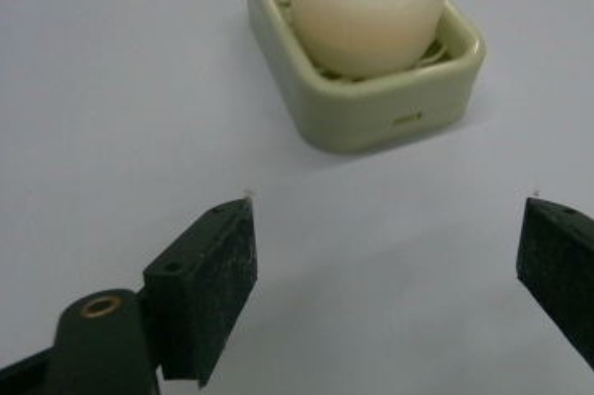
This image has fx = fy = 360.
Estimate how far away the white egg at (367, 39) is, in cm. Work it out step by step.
True size ≈ 5.6 cm
Edges: (299, 39), (432, 39)
Apparent size = 432 - 299 = 133 px
Distance = focal length × true size / apparent size = 360 × 5.6 / 133 = 15.2 cm
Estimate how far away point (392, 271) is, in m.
0.13
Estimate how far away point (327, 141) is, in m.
0.15
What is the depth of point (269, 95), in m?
0.17
